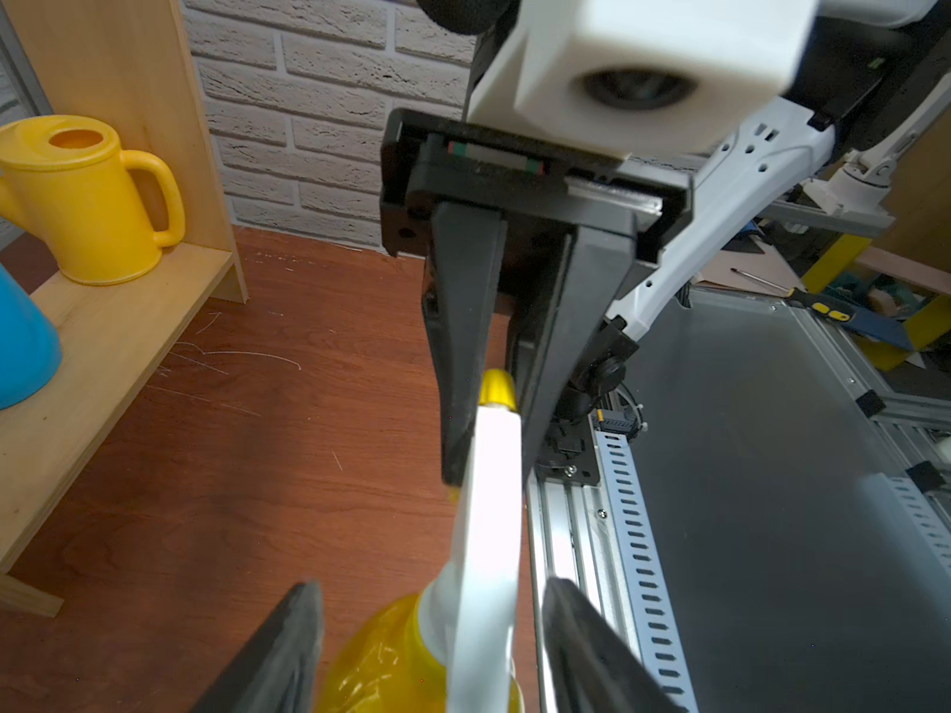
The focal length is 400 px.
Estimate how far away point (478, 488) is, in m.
0.094
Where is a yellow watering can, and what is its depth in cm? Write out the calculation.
Pixel: (62, 189)
Edges: (25, 229), (102, 122)
Apparent size = √((102 − 25)² + (229 − 122)²) = 132 px
Actual size ≈ 11.8 cm
Depth = focal length × actual size / apparent size = 400 × 11.8 / 132 = 35.8 cm
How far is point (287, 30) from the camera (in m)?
0.514
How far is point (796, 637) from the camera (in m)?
0.373
